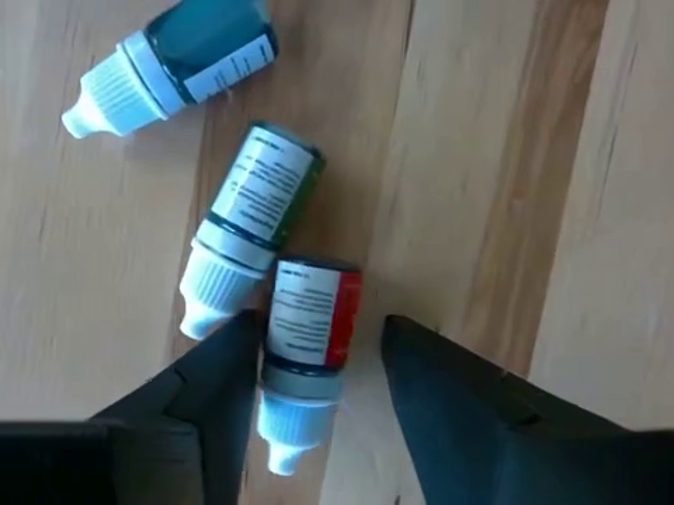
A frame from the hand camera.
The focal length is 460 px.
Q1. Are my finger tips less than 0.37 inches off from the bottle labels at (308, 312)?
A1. no

